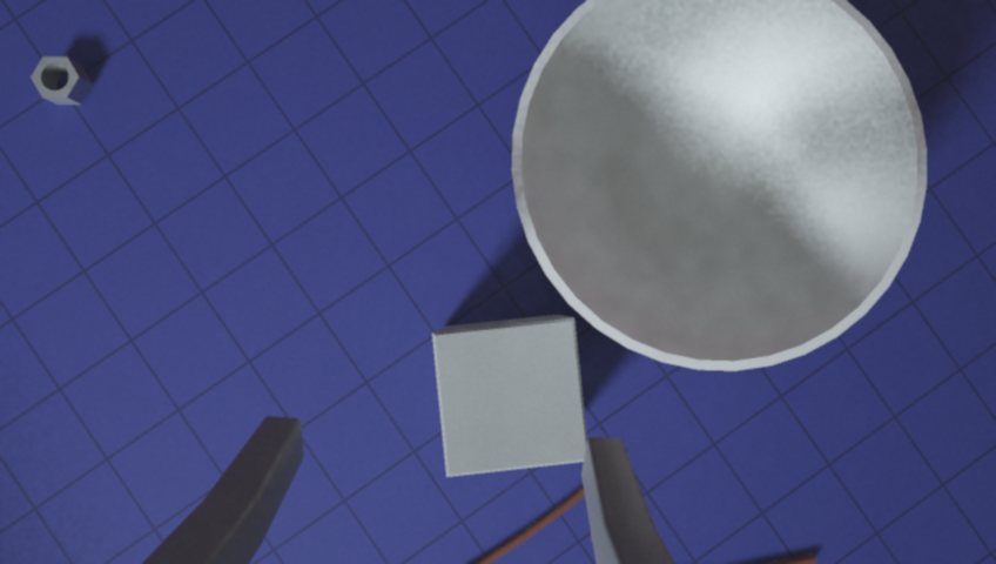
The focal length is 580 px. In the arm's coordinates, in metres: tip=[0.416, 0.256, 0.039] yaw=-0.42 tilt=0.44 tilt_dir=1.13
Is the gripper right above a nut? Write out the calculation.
Nut: pixel (52, 74)
Where the gripper would land: (451, 420)
Error right in the image ~ -0.170 m
Error up in the image ~ 0.118 m
Image right, in the arm's axes = (cos(yaw), sin(yaw)) = (cos(-0.42), sin(-0.42)) = (0.913, -0.408)
Image up, in the arm's axes = (-sin(yaw), cos(yaw)) = (0.408, 0.913)
Move = error right * image right + error up * image up = -0.170 * (0.913, -0.408) + 0.118 * (0.408, 0.913) = (-0.107, 0.177) m
New position = tip + move = (0.416, 0.256) + (-0.107, 0.177) = (0.309, 0.433) m
Distance to move = sqrt((-0.107)**2 + 0.177**2) = 0.207 m
Lined up (within 0.02 m)? 0.207 >= 0.02, so no
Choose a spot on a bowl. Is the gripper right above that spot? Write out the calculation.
Bowl: pixel (719, 174)
Where the gripper would land: (451, 420)
Error right in the image ~ 0.099 m
Error up in the image ~ 0.097 m
Image right, in the arm's axes = (cos(yaw), sin(yaw)) = (cos(-0.42), sin(-0.42)) = (0.913, -0.408)
Image up, in the arm's axes = (-sin(yaw), cos(yaw)) = (0.408, 0.913)
Move = error right * image right + error up * image up = 0.099 * (0.913, -0.408) + 0.097 * (0.408, 0.913) = (0.130, 0.048) m
New position = tip + move = (0.416, 0.256) + (0.130, 0.048) = (0.546, 0.304) m
Distance to move = sqrt(0.130**2 + 0.048**2) = 0.139 m
Lined up (within 0.02 m)? 0.139 >= 0.02, so no
